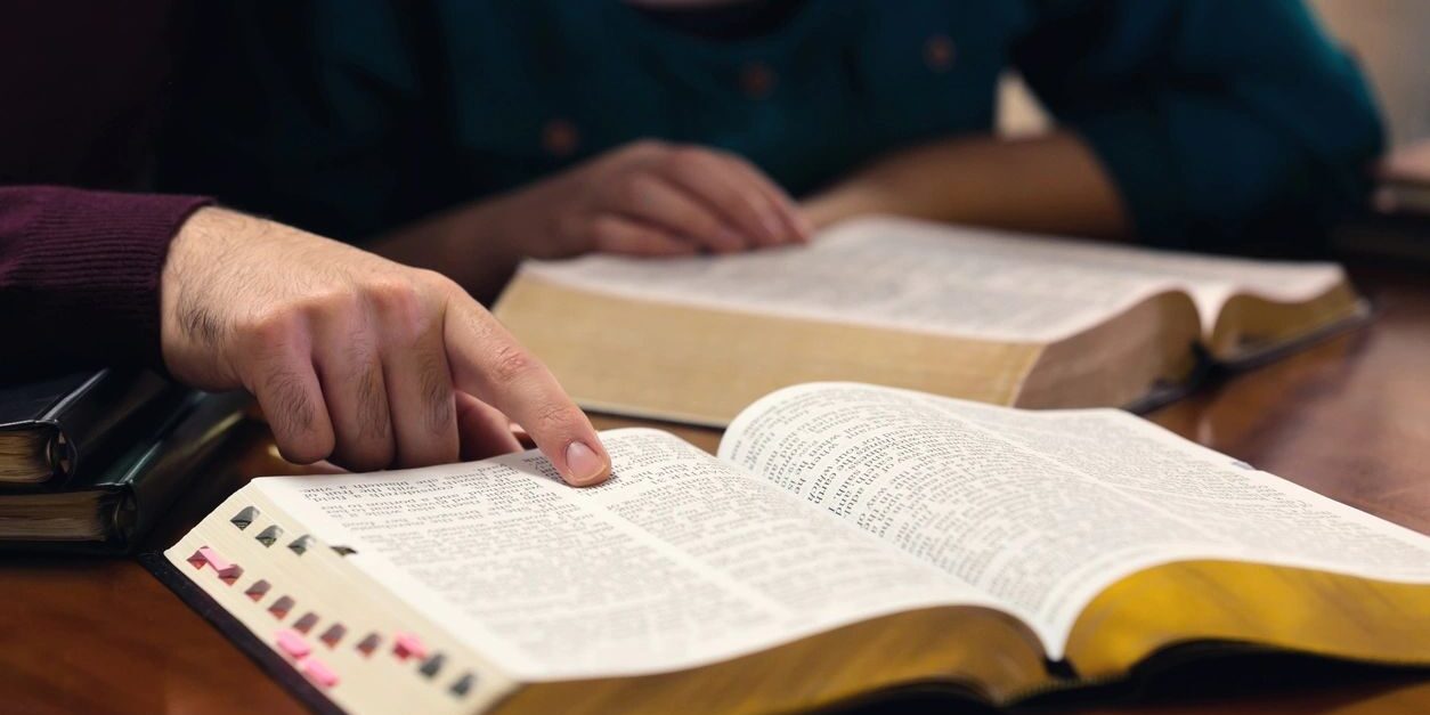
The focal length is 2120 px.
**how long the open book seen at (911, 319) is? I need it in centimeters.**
29.0

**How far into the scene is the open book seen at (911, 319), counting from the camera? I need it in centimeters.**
71.2

